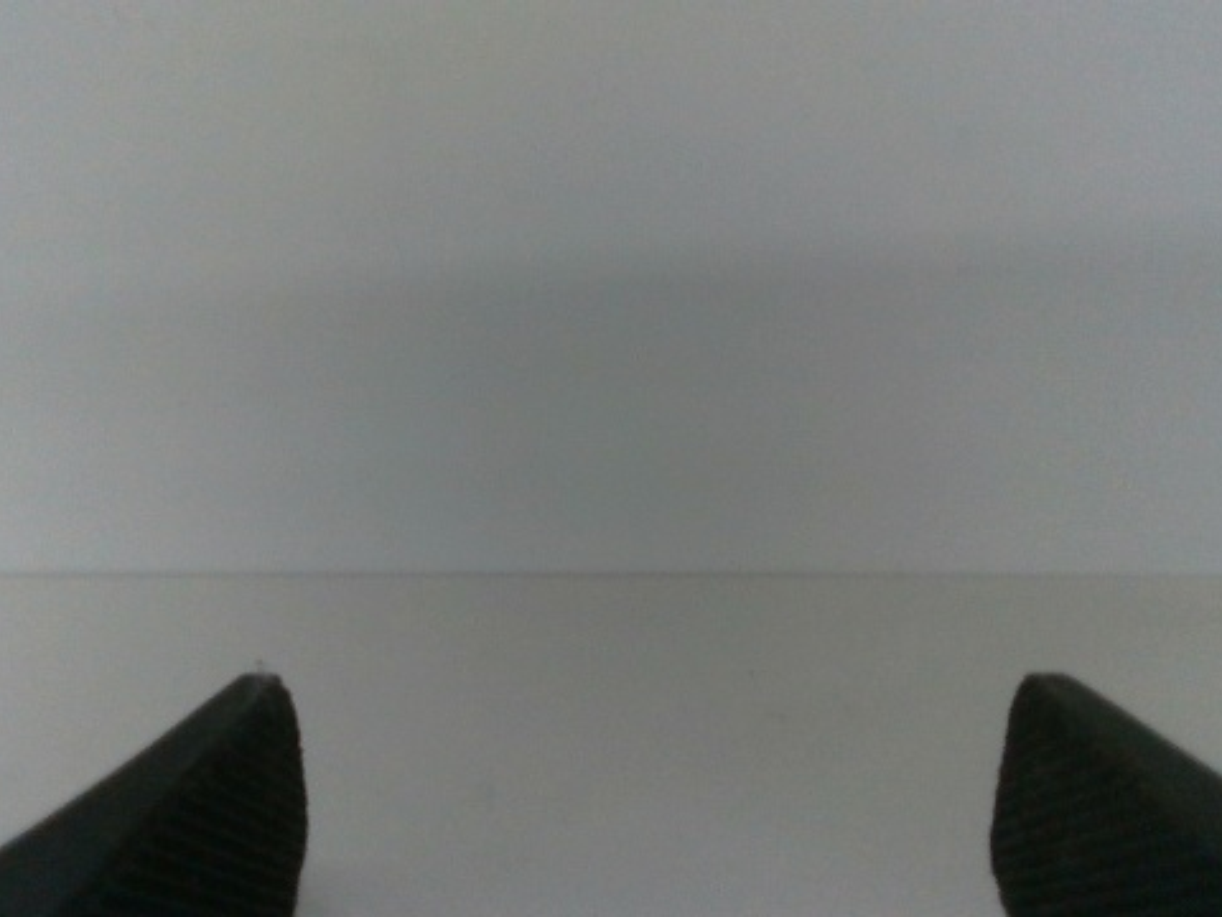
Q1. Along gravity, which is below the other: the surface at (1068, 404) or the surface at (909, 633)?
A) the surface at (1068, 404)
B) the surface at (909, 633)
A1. B)

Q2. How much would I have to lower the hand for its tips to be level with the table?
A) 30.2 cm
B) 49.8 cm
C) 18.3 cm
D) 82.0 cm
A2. A)

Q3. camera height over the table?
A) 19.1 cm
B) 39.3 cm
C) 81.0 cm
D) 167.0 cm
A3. B)

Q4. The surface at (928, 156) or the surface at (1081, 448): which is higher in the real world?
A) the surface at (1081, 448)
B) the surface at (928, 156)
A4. B)

